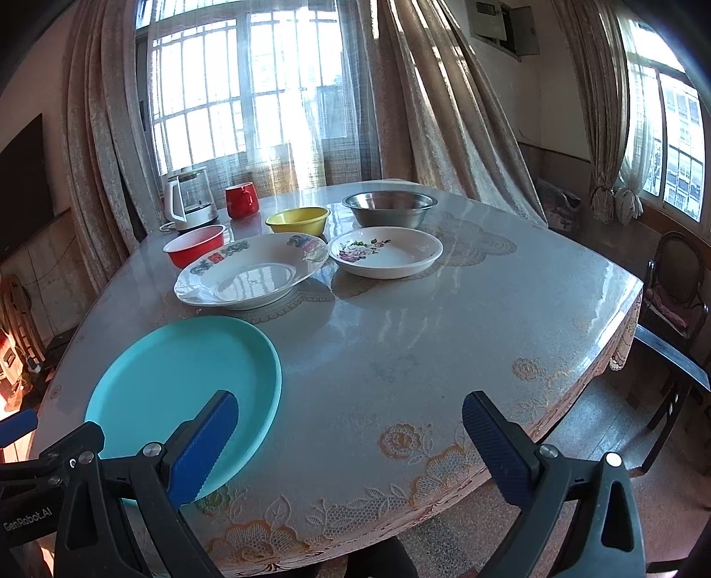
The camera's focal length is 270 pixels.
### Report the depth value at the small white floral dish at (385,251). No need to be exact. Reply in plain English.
382 mm, roughly.

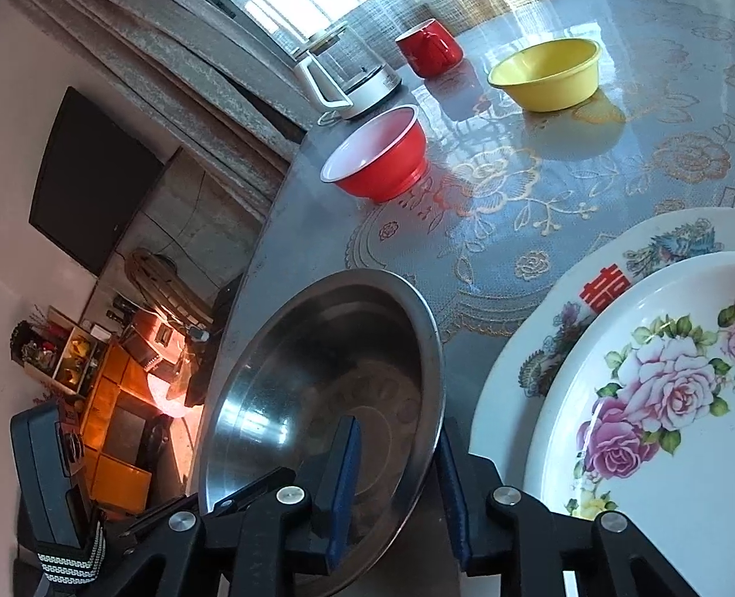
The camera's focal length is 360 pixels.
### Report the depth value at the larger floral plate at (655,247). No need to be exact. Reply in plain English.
103 mm, roughly.

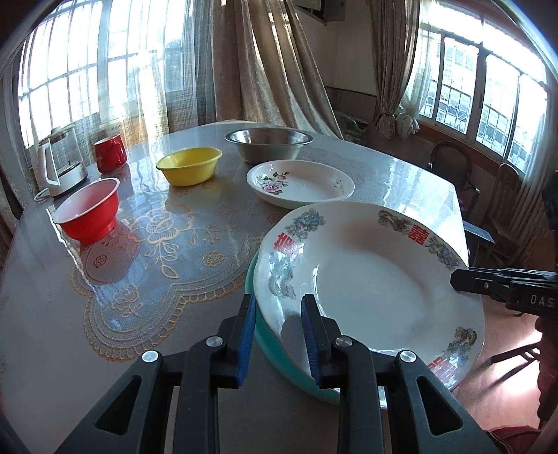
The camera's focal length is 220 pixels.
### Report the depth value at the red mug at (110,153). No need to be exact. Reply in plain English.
364 mm, roughly.

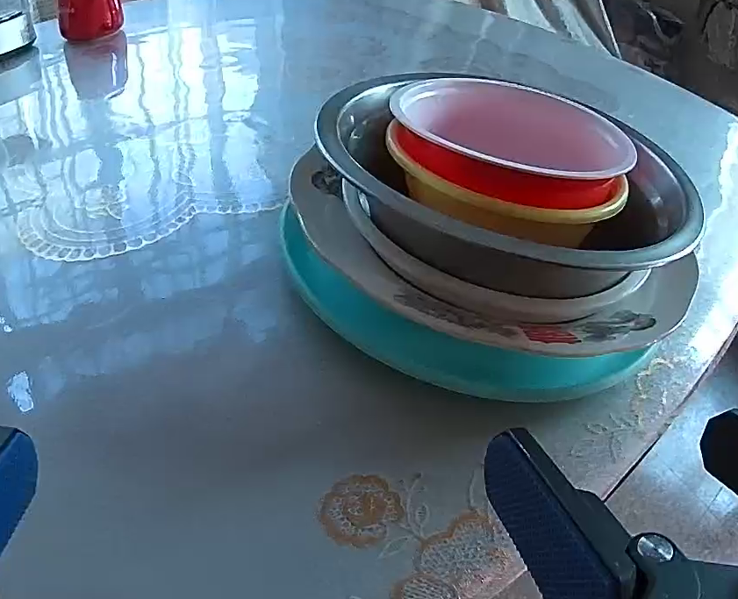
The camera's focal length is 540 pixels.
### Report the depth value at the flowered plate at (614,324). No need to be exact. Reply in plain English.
191 mm, roughly.

